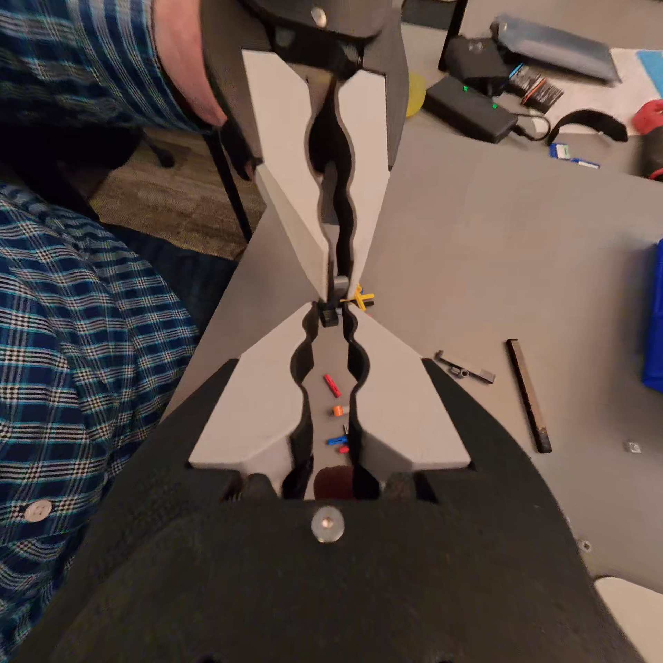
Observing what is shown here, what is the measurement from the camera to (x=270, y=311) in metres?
0.28

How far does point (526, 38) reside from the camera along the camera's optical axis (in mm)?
433

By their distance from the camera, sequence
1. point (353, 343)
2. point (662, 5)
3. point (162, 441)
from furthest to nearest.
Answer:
point (662, 5), point (353, 343), point (162, 441)

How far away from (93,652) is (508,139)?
560 millimetres

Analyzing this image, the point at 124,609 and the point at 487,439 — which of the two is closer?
the point at 124,609

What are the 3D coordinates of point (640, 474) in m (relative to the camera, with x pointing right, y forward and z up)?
(0.265, 0.238, -0.123)

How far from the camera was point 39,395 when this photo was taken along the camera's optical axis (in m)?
0.16

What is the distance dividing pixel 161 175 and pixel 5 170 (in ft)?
3.42

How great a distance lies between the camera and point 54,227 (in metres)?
0.26

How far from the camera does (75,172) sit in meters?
1.18

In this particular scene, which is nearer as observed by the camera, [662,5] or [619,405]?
[619,405]

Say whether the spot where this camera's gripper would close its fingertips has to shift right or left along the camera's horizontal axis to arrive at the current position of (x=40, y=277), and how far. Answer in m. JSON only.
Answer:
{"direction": "left", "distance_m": 0.211}

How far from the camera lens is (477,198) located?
0.34 m

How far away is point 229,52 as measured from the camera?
4.13 inches

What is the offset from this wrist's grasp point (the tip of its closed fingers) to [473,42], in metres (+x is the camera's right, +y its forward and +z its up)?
(0.221, 0.281, 0.435)

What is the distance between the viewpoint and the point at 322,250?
125mm

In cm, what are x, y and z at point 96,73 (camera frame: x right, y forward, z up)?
(-16.2, 19.1, 17.8)

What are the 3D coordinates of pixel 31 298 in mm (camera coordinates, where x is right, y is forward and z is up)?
(-178, 164, 20)

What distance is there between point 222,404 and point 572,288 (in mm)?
372

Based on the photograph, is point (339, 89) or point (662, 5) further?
point (662, 5)

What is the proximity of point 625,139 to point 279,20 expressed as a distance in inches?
20.73

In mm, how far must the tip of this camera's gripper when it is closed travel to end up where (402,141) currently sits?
338

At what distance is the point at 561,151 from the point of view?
389 millimetres

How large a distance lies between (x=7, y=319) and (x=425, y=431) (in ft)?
0.72

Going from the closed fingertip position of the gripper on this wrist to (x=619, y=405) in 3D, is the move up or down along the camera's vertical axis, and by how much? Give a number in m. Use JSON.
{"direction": "down", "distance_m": 0.084}

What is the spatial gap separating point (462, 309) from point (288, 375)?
0.25 meters

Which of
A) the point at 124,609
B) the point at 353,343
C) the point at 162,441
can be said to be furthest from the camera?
the point at 353,343
